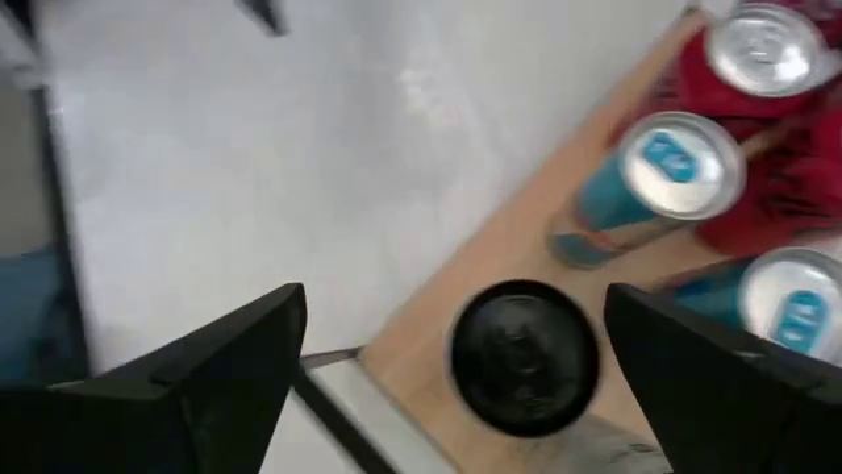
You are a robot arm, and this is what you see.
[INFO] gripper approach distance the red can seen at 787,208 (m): 0.128
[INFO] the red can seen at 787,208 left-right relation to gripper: right
